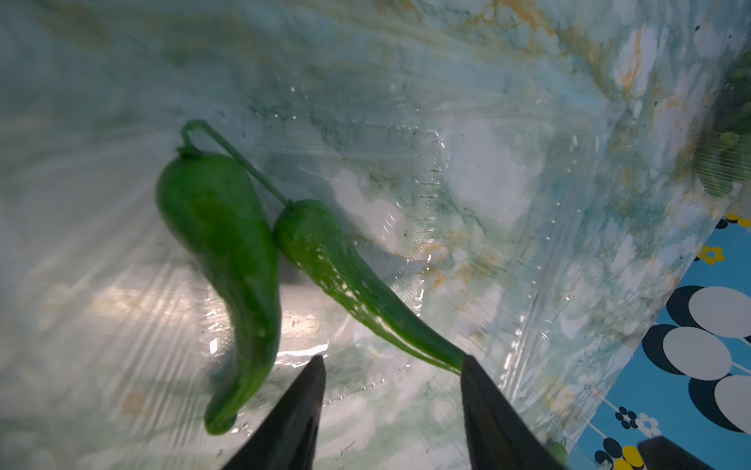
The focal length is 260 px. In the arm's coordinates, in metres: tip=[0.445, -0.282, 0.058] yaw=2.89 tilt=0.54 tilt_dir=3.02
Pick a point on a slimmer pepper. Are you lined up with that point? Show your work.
Slimmer pepper: pixel (345, 285)
Going straight down, the gripper lands at: (345, 304)
Gap right in the picture ≈ -0.007 m
Gap up in the picture ≈ 0.026 m
Picture right, in the arm's axes = (cos(yaw), sin(yaw)) = (cos(2.89), sin(2.89)) = (-0.969, 0.249)
Picture up, in the arm's axes = (-sin(yaw), cos(yaw)) = (-0.249, -0.969)
Move = gap right × picture right + gap up × picture up = -0.007 × (-0.969, 0.249) + 0.026 × (-0.249, -0.969) = (0.000, -0.027) m
Target = tip + move = (0.445, -0.282) + (0.000, -0.027) = (0.445, -0.309) m
Distance to move = √(0.000² + (-0.027)²) = 0.027 m
Lined up (within 0.02 m)? 0.027 ≥ 0.02, so no
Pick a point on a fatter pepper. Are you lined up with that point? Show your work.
Fatter pepper: pixel (220, 243)
Going straight down, the gripper lands at: (345, 304)
Gap right in the picture ≈ -0.042 m
Gap up in the picture ≈ 0.050 m
Picture right, in the arm's axes = (cos(yaw), sin(yaw)) = (cos(2.89), sin(2.89)) = (-0.969, 0.249)
Picture up, in the arm's axes = (-sin(yaw), cos(yaw)) = (-0.249, -0.969)
Move = gap right × picture right + gap up × picture up = -0.042 × (-0.969, 0.249) + 0.050 × (-0.249, -0.969) = (0.028, -0.059) m
Target = tip + move = (0.445, -0.282) + (0.028, -0.059) = (0.473, -0.341) m
Distance to move = √(0.028² + (-0.059)²) = 0.065 m
Lined up (within 0.02 m)? 0.065 ≥ 0.02, so no
